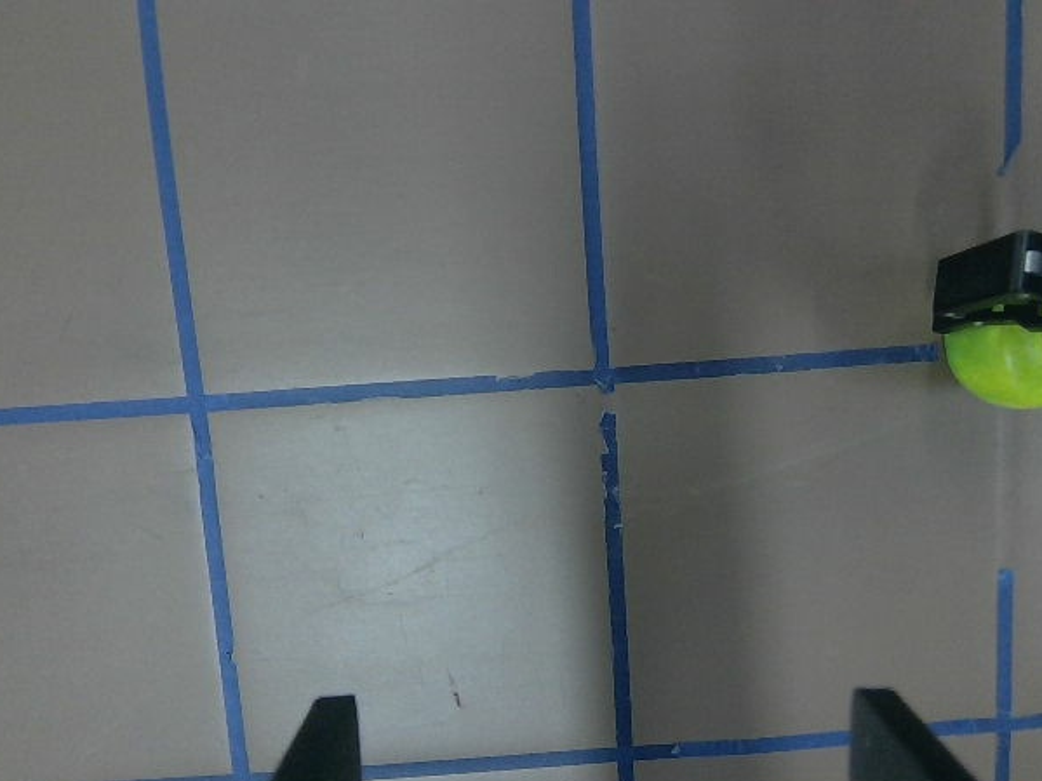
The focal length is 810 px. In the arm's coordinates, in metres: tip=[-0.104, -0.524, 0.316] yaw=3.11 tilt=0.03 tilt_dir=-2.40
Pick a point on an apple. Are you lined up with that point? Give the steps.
Apple: at (1013, 366)
Where the gripper would land: (549, 468)
Error right in the picture ~ 0.239 m
Error up in the picture ~ 0.057 m
Picture right, in the arm's axes = (cos(yaw), sin(yaw)) = (cos(3.11), sin(3.11)) = (-1.000, 0.032)
Picture up, in the arm's axes = (-sin(yaw), cos(yaw)) = (-0.032, -1.000)
Move = error right * picture right + error up * picture up = 0.239 * (-1.000, 0.032) + 0.057 * (-0.032, -1.000) = (-0.241, -0.049) m
Goal = tip + move = (-0.104, -0.524) + (-0.241, -0.049) = (-0.345, -0.573) m
Distance to move = sqrt((-0.241)**2 + (-0.049)**2) = 0.246 m
Lined up (within 0.02 m)? 0.246 >= 0.02, so no
